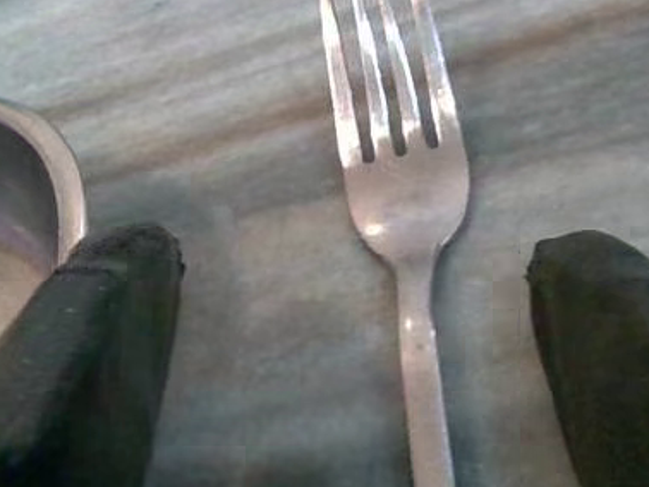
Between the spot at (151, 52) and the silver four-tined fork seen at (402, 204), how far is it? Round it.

10 cm

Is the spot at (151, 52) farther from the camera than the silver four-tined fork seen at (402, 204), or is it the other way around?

the spot at (151, 52)

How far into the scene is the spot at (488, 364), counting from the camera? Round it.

9 cm

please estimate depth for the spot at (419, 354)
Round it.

10 cm

